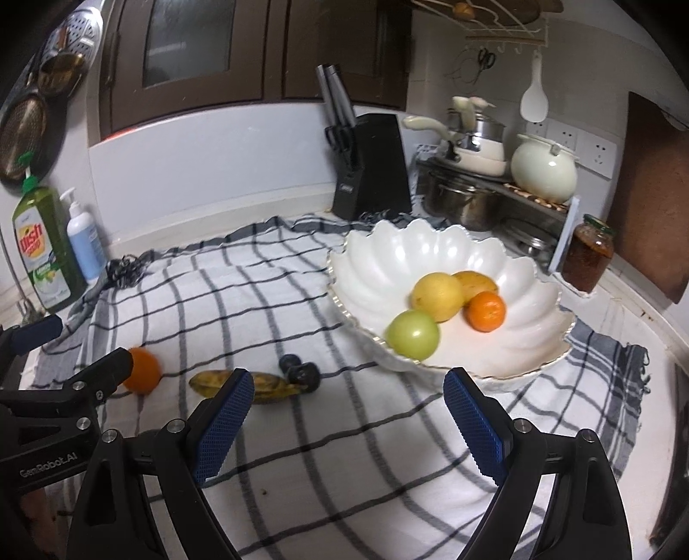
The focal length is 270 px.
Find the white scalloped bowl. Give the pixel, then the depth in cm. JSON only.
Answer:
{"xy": [430, 254], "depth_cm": 37.3}

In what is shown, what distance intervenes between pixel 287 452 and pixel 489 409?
160 millimetres

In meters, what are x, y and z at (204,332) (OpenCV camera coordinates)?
(-0.165, 0.041, 0.271)

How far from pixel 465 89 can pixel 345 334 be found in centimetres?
69.7

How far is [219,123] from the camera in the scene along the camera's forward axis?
376 millimetres

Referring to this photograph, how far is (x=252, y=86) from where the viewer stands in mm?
405

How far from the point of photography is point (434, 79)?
0.512 metres

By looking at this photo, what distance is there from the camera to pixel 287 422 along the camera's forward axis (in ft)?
0.648

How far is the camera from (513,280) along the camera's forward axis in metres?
0.322

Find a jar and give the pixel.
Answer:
(588, 254)

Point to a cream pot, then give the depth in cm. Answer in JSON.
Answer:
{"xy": [544, 172], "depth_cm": 37.5}

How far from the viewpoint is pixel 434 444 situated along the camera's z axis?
0.185 meters

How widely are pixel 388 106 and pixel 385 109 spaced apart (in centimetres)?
1.7

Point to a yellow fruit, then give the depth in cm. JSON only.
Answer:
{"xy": [437, 297], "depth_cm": 26.3}

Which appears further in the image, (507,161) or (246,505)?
(507,161)

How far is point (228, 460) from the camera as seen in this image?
16.3 cm

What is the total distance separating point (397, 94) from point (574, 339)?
715 millimetres

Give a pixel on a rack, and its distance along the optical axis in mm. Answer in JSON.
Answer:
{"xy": [532, 200], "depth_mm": 399}

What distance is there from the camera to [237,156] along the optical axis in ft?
1.424

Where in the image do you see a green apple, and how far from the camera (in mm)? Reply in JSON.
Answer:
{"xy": [413, 335], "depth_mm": 225}

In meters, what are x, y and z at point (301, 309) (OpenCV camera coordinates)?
(-0.056, 0.016, 0.313)

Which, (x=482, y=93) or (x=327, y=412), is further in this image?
(x=482, y=93)

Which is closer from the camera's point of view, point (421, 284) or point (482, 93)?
point (421, 284)
